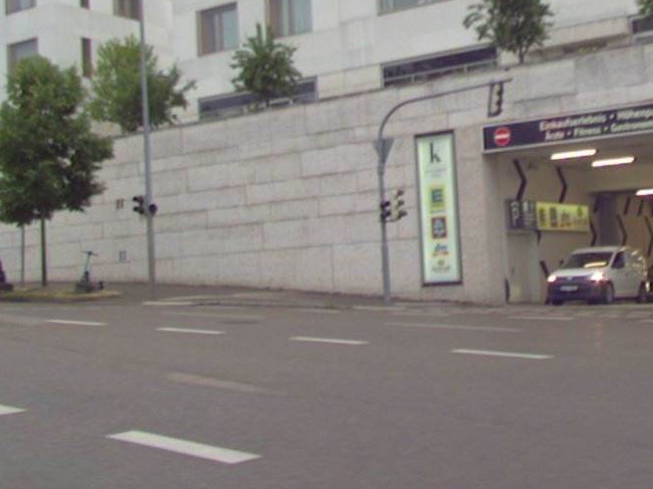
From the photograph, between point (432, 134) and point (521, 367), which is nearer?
point (521, 367)

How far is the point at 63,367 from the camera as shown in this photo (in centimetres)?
1135

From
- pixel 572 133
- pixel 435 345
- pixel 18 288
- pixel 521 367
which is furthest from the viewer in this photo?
pixel 18 288

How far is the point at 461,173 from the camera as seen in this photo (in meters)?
29.6

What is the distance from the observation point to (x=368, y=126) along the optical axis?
31690mm

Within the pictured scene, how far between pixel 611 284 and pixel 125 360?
19.3 m

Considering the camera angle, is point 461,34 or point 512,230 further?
point 461,34

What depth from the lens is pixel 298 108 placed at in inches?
1316

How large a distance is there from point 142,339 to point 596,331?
22.4 ft

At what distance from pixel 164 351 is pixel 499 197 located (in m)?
19.1

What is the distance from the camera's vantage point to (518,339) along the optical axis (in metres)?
13.8

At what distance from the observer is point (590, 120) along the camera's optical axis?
2706 cm

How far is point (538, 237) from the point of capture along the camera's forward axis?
3267 cm

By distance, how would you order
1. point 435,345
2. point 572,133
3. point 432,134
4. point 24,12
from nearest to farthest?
point 435,345
point 572,133
point 432,134
point 24,12

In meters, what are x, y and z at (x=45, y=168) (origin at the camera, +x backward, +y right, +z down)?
(-29.94, -8.15, -2.18)

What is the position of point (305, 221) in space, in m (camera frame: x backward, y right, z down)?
(-33.27, -0.64, -0.78)

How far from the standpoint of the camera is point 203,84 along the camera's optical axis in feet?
141

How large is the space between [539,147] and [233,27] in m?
18.1

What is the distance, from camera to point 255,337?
583 inches

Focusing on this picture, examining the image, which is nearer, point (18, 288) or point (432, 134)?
point (432, 134)

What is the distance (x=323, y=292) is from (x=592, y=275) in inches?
362

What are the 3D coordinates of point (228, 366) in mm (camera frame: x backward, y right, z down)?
(-11047, -1042, 1287)

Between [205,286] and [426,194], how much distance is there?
31.6 feet
